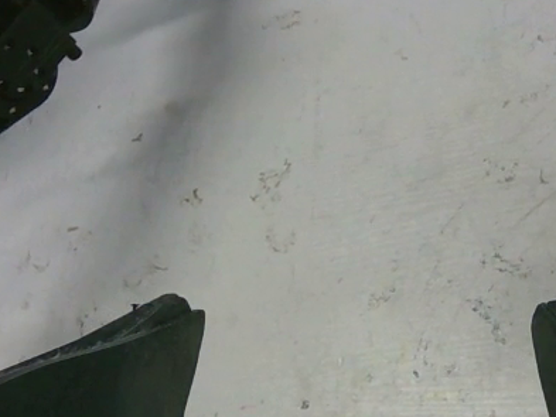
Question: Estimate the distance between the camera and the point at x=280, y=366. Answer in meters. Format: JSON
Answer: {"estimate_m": 0.381}

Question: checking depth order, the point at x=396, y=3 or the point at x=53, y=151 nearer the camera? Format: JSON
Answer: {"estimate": "point at x=396, y=3"}

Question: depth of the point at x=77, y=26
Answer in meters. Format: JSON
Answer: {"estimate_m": 0.431}

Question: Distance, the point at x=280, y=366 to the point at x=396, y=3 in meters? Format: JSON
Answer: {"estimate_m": 0.269}

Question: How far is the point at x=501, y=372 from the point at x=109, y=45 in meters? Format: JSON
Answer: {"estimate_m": 0.475}

